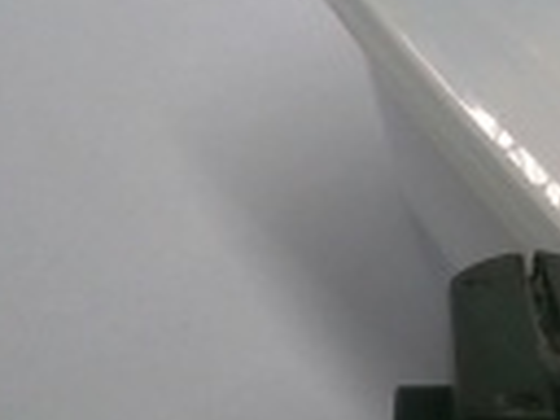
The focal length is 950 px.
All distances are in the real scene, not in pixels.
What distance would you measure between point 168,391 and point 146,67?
0.266 ft

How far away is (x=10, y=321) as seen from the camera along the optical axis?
0.646ft

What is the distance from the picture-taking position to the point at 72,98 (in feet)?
0.744

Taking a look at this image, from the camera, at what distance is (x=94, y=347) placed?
0.621 feet

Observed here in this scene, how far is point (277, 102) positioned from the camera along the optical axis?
213mm

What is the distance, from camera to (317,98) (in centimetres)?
21.1

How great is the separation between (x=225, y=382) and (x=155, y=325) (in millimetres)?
20

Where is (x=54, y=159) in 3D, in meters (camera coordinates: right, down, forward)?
(-0.047, -0.010, 0.217)

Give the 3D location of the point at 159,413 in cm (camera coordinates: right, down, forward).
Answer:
(-2.1, 3.7, 17.8)

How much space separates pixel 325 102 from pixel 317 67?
1.1 centimetres

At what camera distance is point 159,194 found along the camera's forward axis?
8.12 inches

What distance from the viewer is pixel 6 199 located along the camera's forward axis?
21.5cm

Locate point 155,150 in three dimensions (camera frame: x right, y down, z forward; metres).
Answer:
(-0.025, -0.012, 0.213)

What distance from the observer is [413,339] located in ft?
0.570

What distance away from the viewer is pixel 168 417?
0.582 feet
